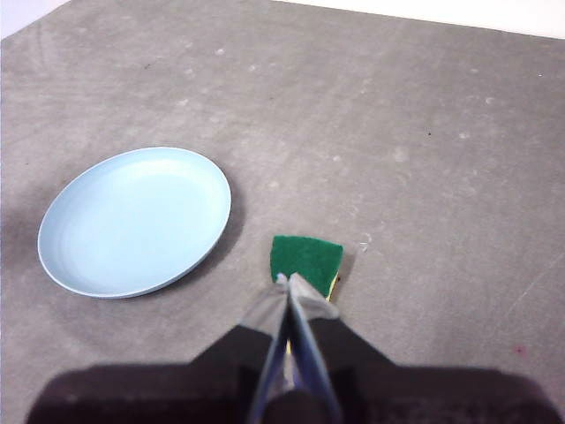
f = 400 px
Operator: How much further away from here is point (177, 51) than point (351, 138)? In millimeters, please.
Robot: 168 millimeters
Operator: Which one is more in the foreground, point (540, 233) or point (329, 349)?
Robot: Point (329, 349)
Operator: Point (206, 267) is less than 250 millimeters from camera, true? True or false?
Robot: False
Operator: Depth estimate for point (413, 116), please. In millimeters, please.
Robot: 526 millimeters
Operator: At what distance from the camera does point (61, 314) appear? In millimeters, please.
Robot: 382 millimeters
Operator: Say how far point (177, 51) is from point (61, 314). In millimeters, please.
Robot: 473 millimeters
